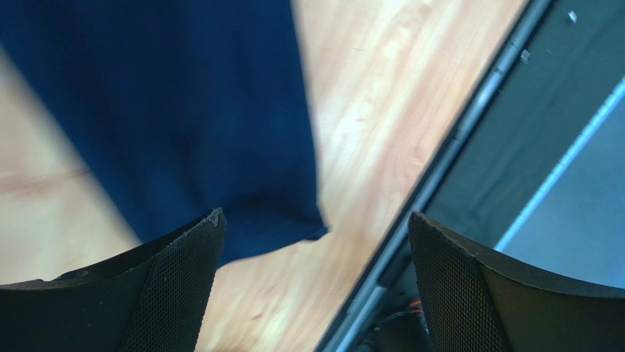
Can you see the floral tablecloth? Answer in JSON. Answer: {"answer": false}
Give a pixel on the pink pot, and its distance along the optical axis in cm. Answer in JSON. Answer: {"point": null, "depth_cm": null}
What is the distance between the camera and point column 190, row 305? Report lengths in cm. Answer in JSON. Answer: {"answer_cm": 11.0}
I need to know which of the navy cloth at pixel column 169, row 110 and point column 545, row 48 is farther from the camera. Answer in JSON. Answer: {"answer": "point column 545, row 48"}
